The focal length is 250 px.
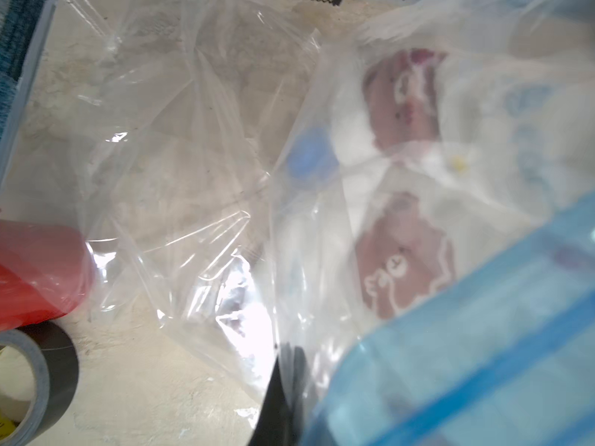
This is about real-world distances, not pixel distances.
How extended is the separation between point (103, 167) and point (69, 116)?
79mm

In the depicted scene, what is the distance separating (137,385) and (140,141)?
9.66 inches

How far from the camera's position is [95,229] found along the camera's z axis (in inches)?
10.81

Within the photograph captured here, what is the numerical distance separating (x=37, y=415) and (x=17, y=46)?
1.318 feet

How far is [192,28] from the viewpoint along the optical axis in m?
0.303

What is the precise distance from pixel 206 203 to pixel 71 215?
151 mm

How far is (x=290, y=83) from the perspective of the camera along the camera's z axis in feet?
0.948

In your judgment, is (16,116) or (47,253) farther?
(16,116)

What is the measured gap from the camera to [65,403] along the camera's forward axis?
0.251 meters

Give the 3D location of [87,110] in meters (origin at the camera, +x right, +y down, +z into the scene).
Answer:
(-0.250, -0.126, 0.296)

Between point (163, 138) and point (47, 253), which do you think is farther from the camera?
point (163, 138)

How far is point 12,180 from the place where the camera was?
0.946 ft

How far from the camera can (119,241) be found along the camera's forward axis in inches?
10.73

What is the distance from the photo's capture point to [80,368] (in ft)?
0.854

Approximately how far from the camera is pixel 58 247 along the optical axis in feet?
0.779

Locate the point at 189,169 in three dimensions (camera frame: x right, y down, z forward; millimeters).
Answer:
(-121, -56, 280)

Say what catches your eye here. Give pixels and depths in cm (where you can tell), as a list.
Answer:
- bag (179, 154): 28.3 cm
- tape roll (12, 382): 25.4 cm
- round blue valve cap (310, 158)
